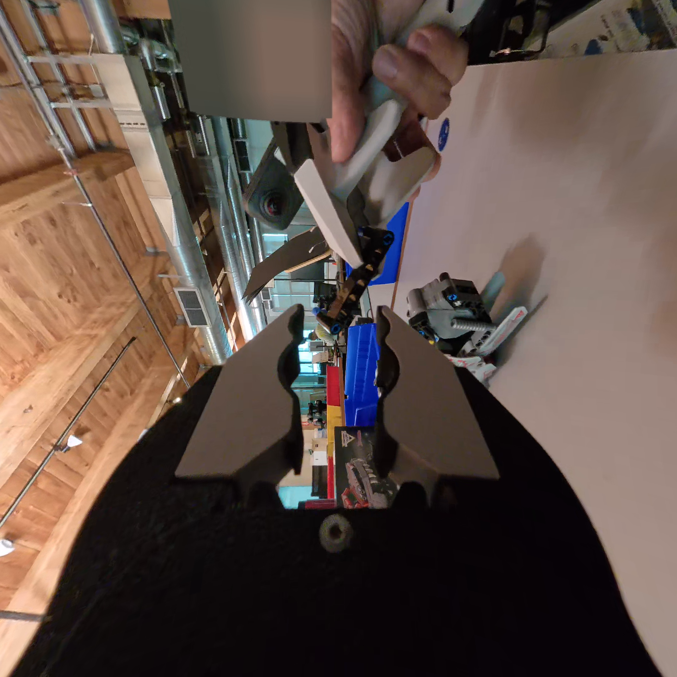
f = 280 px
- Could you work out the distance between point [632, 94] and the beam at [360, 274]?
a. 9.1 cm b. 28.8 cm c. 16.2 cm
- c. 16.2 cm
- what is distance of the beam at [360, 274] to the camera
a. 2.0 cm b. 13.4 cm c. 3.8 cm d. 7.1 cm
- b. 13.4 cm
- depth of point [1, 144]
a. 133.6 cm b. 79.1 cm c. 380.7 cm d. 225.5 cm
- d. 225.5 cm
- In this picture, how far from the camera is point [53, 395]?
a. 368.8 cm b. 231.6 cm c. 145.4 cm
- b. 231.6 cm
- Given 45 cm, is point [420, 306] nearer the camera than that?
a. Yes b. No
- a. Yes
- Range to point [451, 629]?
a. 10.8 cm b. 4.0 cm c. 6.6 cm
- b. 4.0 cm
